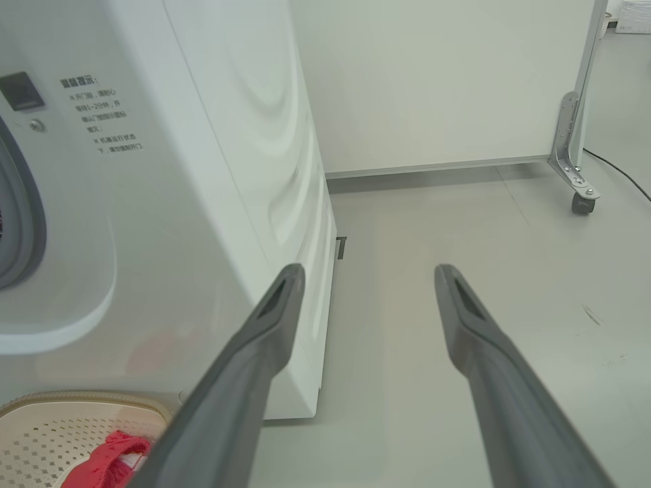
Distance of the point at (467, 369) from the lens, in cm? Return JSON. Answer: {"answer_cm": 7.9}
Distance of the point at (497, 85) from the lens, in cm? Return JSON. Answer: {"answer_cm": 71.6}
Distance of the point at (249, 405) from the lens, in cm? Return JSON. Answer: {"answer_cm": 6.6}
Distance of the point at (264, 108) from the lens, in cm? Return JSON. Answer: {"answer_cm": 38.8}
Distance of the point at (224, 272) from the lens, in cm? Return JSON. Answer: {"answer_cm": 27.5}
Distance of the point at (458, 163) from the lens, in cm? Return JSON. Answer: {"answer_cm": 82.8}
